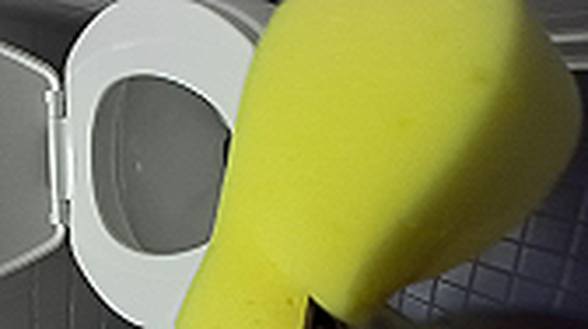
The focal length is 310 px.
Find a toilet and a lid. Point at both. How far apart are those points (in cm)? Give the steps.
Toilet: pixel (113, 134), depth ≈ 46.6 cm
Lid: pixel (33, 225), depth ≈ 46.2 cm
Offset across the image ≈ 18.5 cm
Depth offset = 46.6 - 46.2 = 0.4 cm
Distance = sqrt(offset across the image^2 + depth offset^2) = sqrt(18.5^2 + 0.4^2) = 18.5 cm
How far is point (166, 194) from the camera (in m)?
0.501
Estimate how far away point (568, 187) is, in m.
0.432
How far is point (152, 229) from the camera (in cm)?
47.6
